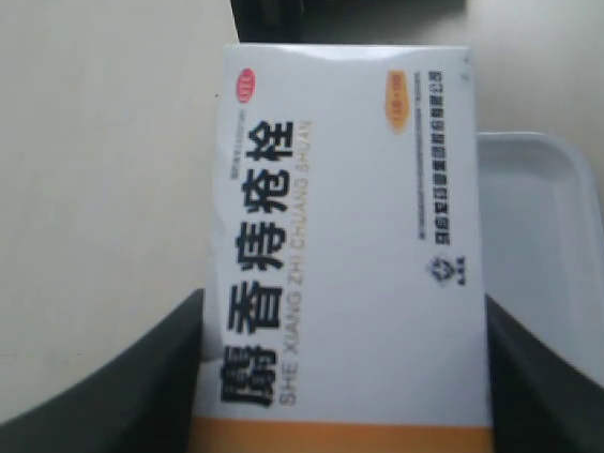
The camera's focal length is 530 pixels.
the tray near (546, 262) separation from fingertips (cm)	17.2
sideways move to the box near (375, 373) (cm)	right by 0.4
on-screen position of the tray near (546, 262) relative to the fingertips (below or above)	above
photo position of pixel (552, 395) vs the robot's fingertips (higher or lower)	lower
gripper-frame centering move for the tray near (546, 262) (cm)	right by 9.9 and down by 5.4
